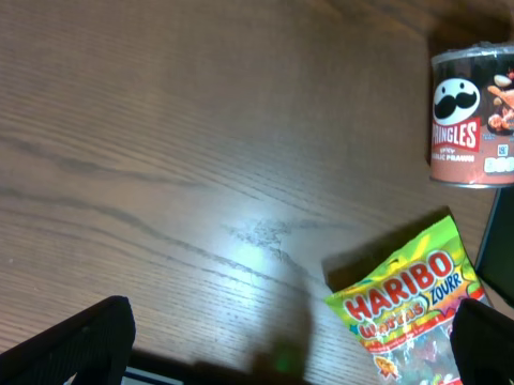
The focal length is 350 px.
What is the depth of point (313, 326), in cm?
36.4
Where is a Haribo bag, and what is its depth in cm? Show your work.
Location: (395, 309)
Endpoints: (372, 354), (477, 282)
Size in pixels = √((477 − 372)² + (354 − 282)²) = 127 px
Real size ≈ 12.3 cm
Depth = focal length × real size / size in pixels = 350 × 12.3 / 127 = 33.9 cm
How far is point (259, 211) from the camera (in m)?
0.343
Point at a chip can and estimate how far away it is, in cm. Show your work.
Location: (483, 74)
Endpoints: (481, 186), (483, 44)
Size in pixels = √((483 − 481)² + (186 − 44)²) = 142 px
Real size ≈ 10.2 cm
Depth = focal length × real size / size in pixels = 350 × 10.2 / 142 = 25.1 cm
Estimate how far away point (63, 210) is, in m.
0.355
